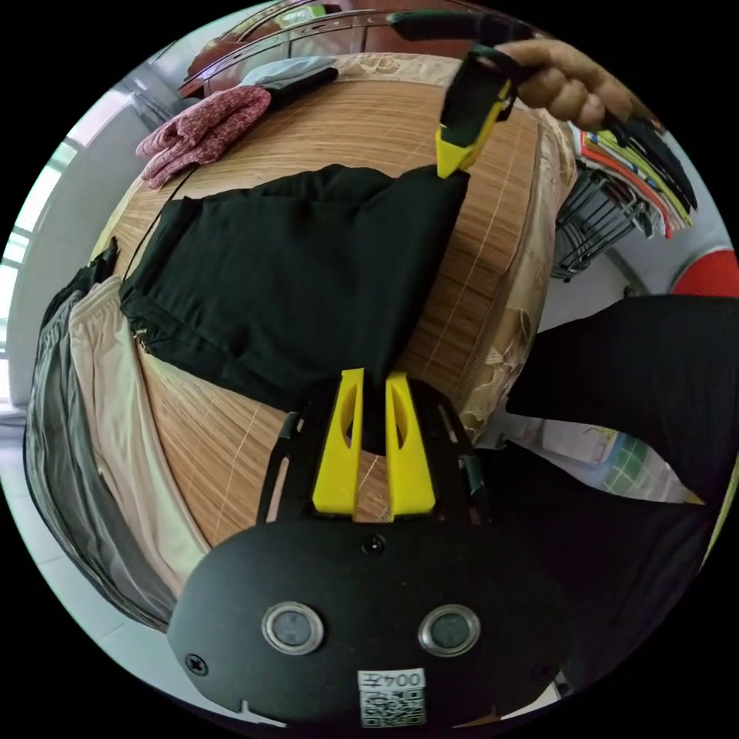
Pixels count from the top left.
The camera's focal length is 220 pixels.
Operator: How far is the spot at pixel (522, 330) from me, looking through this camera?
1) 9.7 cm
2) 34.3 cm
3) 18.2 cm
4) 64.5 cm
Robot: 3)
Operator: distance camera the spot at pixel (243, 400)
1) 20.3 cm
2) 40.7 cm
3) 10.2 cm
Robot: 1)
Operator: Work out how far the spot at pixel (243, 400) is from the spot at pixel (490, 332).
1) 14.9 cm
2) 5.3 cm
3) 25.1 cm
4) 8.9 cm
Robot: 3)
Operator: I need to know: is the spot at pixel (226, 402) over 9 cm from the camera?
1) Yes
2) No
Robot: 1)
